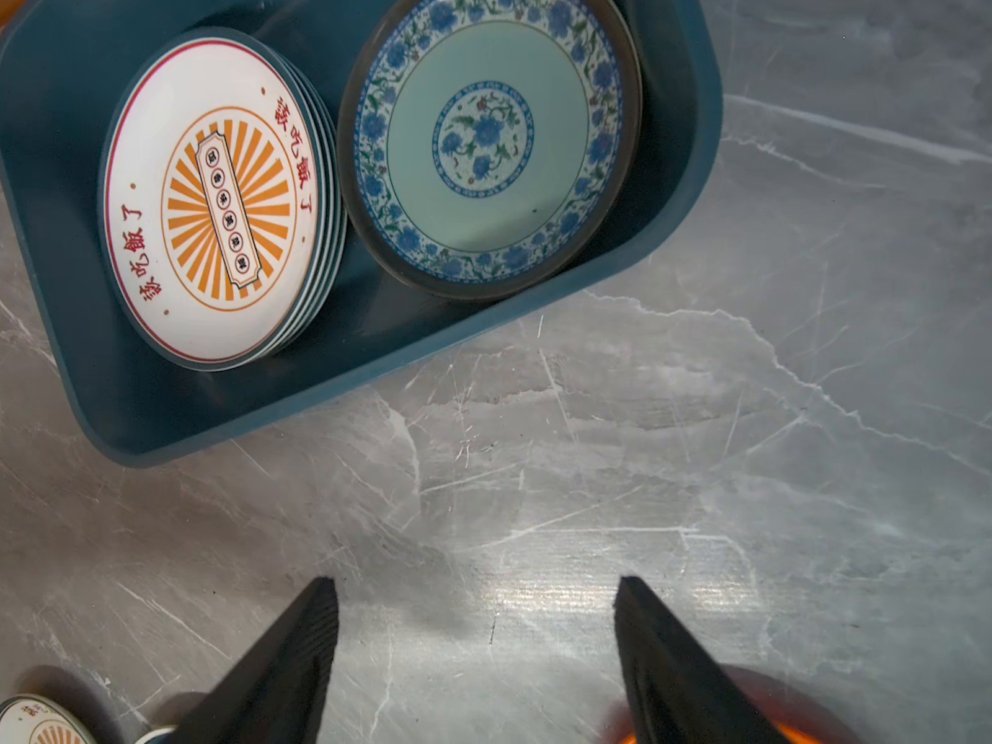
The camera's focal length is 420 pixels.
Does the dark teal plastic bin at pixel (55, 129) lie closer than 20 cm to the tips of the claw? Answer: No
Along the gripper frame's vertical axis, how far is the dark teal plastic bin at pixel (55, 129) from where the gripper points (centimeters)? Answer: 9.1 cm up
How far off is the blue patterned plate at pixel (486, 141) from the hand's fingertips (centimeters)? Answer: Around 19.5 cm
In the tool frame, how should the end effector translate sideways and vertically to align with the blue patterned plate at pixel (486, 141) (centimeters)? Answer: 0.9 cm right, 8.5 cm up
